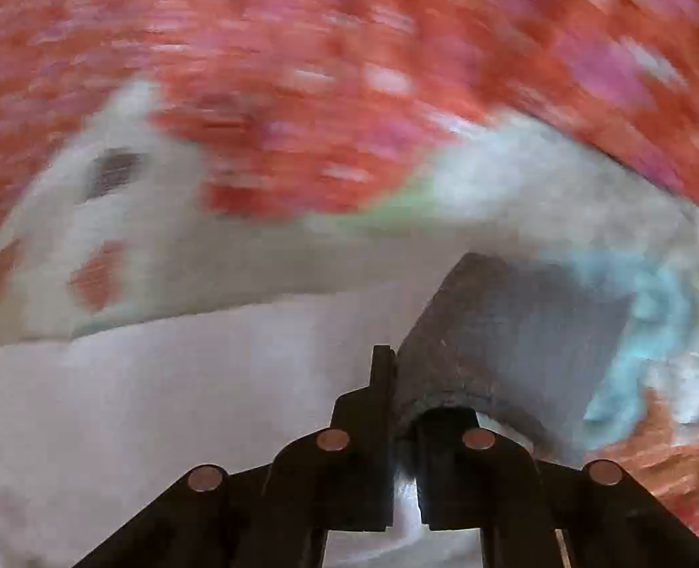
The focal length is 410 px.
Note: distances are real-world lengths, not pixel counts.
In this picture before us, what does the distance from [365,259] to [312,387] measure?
2.53 inches

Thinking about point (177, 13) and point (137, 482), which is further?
point (177, 13)

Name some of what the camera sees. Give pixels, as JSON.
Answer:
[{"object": "grey garment", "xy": [524, 341]}]

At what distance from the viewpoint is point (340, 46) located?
216mm

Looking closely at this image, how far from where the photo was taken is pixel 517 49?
0.504ft

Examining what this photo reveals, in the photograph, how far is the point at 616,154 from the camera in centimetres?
15.2

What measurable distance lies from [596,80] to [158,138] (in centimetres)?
33.2

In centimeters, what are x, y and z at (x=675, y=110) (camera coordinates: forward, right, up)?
(11.4, 12.9, 6.7)

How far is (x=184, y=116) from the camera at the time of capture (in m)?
0.297

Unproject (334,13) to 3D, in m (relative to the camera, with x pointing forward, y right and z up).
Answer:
(0.222, -0.014, 0.172)

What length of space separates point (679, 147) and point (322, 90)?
19.3cm

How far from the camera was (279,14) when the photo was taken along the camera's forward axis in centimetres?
25.5

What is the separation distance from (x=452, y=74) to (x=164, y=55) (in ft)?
0.912

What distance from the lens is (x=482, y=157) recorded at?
192 mm

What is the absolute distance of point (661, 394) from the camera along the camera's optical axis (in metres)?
0.110

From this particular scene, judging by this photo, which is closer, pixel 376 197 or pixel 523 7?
pixel 523 7

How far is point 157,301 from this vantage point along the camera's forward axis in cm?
22.8

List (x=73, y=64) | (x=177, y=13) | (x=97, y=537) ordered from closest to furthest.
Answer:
(x=97, y=537) → (x=177, y=13) → (x=73, y=64)
